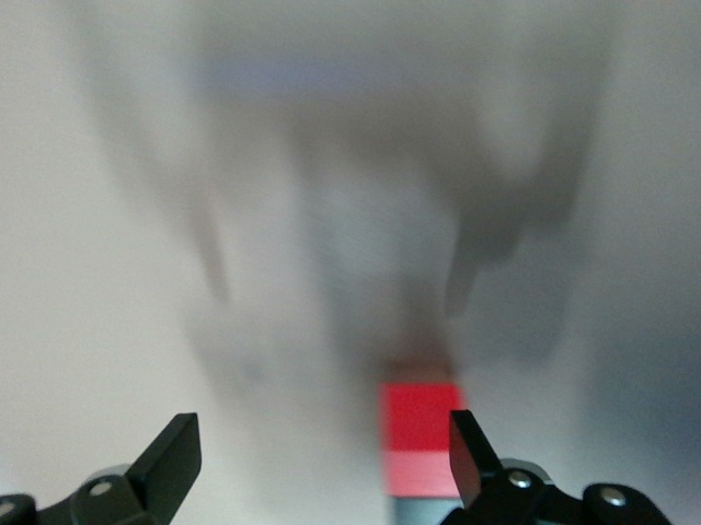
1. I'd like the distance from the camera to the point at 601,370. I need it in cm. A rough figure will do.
Close to 19 cm.
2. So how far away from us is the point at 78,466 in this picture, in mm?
249 mm from the camera.
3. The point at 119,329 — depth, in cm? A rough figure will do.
18 cm or so.
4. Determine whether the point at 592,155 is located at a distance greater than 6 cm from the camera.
Yes
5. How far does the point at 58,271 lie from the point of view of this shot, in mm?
Around 169 mm.
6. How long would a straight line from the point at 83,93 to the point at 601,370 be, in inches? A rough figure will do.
approx 9 in
